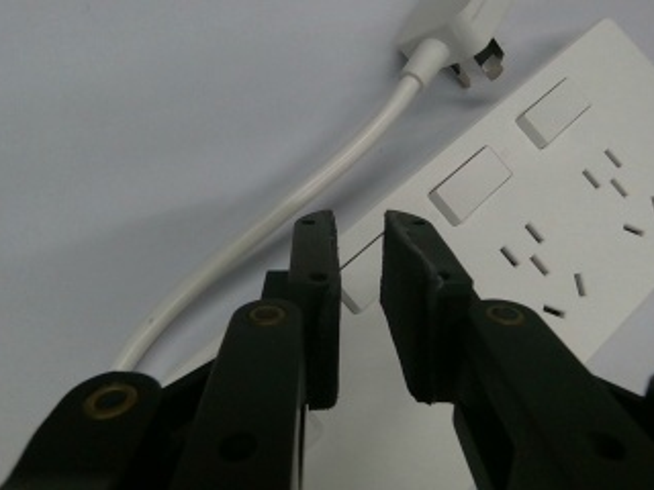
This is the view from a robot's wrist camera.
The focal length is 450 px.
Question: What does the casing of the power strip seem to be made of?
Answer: It seems to be made of smooth, hard plastic.

Question: Report the depth value at the plug at x=452, y=31.
Answer: 6.0 inches

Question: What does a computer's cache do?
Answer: It keeps frequently used data close at hand so the computer can get to it faster.

Question: How far is point x=21, y=252 located from point x=438, y=199?
Answer: 5.6 inches

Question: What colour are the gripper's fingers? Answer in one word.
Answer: Black

Question: Roughly how far is point x=43, y=356 from the plug at x=452, y=31 in the actual scene?
Answer: 6.9 inches

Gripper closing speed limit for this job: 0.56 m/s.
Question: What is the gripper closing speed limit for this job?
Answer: 0.56 m/s

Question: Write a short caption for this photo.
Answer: A robot gripper reaches over a power strip with switches, with a plug and its cable lying alongside.

